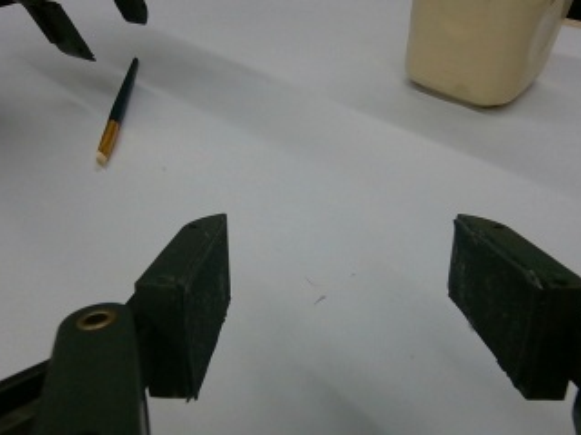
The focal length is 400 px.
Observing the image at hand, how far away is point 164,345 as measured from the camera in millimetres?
70

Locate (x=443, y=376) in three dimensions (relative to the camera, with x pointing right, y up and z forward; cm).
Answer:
(5.4, -5.6, 13.7)

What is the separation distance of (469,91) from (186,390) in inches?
10.13

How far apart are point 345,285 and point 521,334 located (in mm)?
100

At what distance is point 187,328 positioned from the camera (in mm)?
69

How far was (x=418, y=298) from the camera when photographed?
16.1cm

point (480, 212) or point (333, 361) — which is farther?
point (480, 212)

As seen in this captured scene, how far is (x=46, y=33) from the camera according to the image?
0.25m

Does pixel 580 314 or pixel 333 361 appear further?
pixel 333 361

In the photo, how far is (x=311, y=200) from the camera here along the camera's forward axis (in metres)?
0.21

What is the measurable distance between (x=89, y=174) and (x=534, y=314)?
0.23 meters

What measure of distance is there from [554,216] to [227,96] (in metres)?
0.22

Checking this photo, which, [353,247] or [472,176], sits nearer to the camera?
[353,247]

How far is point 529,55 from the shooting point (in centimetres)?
23.2

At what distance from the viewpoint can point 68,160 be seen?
0.807 feet

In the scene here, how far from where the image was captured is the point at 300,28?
38.8 cm

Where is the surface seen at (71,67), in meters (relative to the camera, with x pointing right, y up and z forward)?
(-0.187, 0.128, 0.343)
